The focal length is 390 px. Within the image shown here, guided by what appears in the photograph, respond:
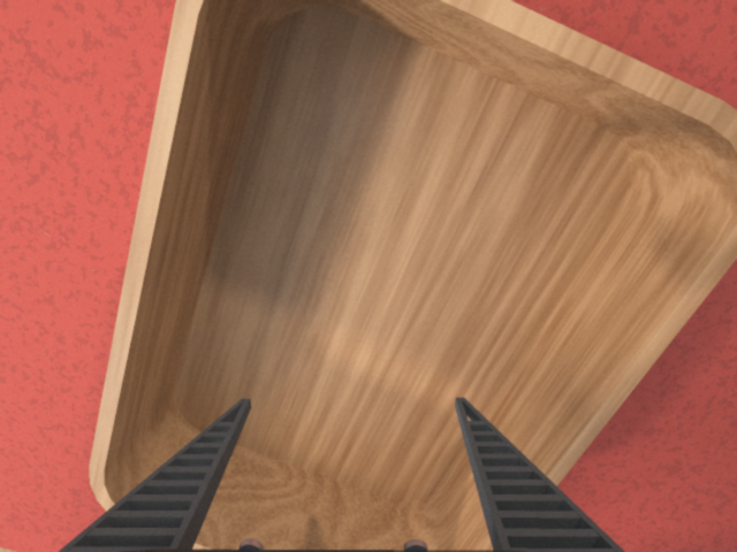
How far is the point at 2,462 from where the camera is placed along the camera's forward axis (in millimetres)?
291

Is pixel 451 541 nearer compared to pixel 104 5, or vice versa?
pixel 104 5

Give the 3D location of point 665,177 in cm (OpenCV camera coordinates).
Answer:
(12.7, -4.2, 16.9)

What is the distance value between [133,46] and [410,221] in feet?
0.522

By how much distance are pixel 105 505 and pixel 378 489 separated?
6.38 inches

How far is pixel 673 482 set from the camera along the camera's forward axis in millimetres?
261

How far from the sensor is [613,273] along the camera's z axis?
0.185m

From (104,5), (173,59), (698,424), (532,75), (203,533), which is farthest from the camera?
(698,424)

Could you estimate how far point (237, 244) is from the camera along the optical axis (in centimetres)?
21.8

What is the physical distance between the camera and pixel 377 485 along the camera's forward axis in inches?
10.76

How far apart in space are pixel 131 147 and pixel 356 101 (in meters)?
0.120

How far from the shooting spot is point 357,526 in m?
0.249

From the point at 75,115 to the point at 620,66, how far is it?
24.2cm

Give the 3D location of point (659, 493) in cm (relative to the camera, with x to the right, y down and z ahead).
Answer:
(19.6, 14.7, 26.5)

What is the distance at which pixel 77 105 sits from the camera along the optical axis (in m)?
0.200

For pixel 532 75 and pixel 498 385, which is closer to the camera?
pixel 532 75

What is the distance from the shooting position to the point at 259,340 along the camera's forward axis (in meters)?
0.238

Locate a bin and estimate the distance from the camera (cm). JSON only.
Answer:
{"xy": [401, 258], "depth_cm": 21.5}
